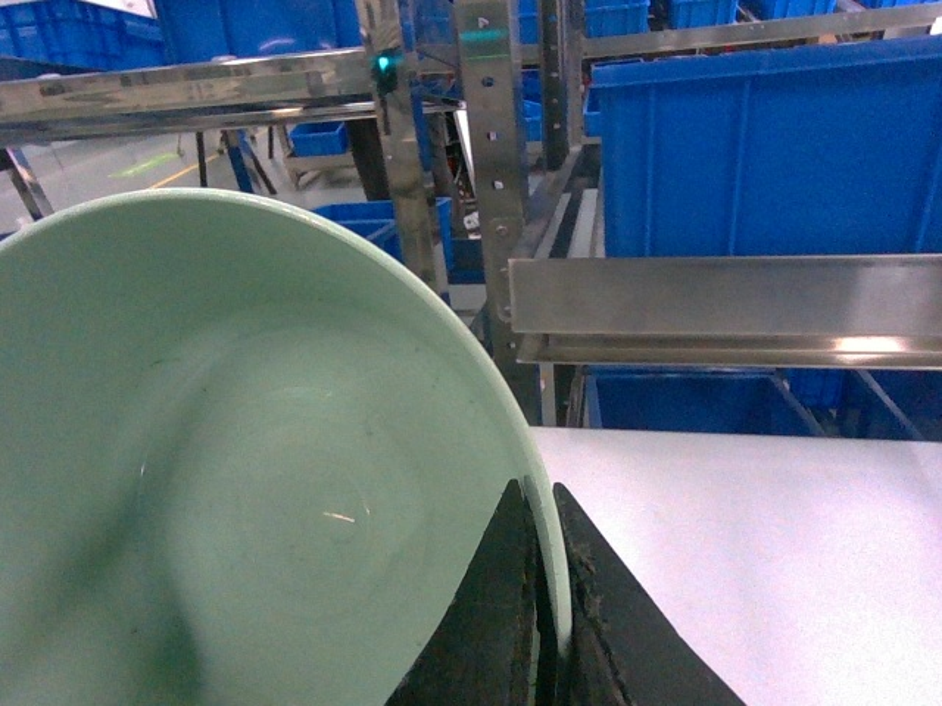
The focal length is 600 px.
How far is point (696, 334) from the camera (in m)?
0.528
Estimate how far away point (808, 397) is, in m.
1.159
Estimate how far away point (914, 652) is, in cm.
40.2
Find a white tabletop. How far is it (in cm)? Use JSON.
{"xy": [766, 559], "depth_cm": 47.1}
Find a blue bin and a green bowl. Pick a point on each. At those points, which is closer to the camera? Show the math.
Blue bin: pixel (766, 153), depth ≈ 46.0 cm
Green bowl: pixel (250, 471), depth ≈ 13.0 cm
Compare the depths: 13.0 < 46.0
Answer: green bowl
